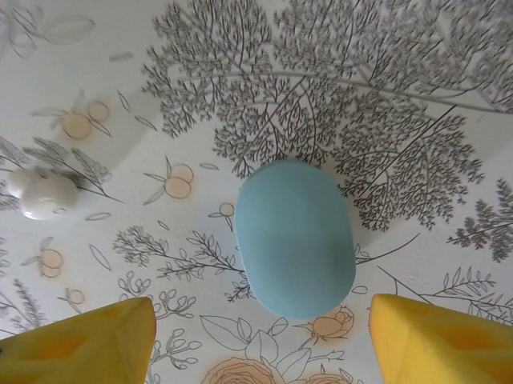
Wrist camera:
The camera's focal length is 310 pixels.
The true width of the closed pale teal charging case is four centimetres.
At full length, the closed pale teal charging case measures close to six centimetres.
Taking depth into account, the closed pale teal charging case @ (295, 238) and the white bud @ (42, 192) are ten centimetres apart.
